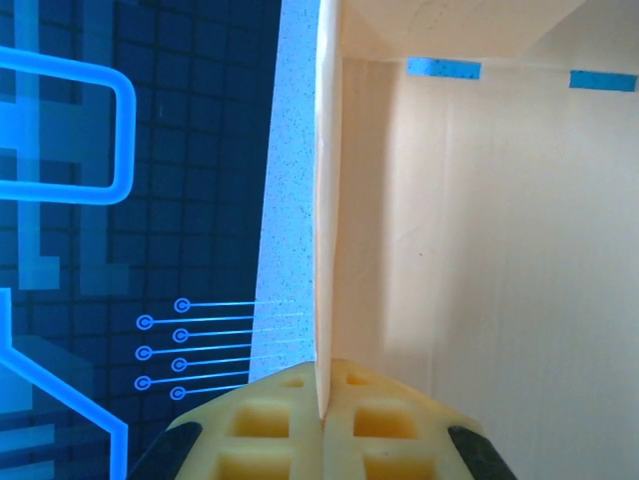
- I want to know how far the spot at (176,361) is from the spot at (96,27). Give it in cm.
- about 35.6 cm
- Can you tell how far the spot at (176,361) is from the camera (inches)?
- about 17.9 in
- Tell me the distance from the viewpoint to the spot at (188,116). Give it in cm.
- about 40.8 cm
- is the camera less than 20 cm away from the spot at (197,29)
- no
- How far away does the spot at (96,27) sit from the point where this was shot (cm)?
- about 36.1 cm
